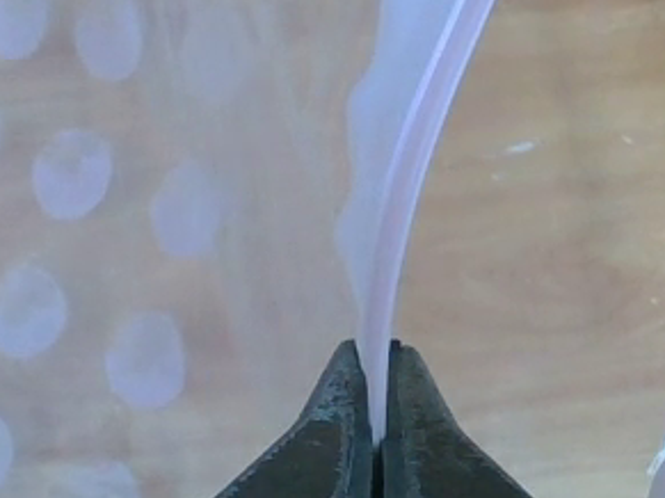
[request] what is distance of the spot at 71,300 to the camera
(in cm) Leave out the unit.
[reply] 30.7
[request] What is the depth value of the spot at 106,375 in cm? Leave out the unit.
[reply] 30.4
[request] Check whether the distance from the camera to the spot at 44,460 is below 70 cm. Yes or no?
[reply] Yes.
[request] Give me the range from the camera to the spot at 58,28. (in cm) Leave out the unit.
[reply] 32.2
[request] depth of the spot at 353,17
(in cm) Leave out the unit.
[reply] 32.8
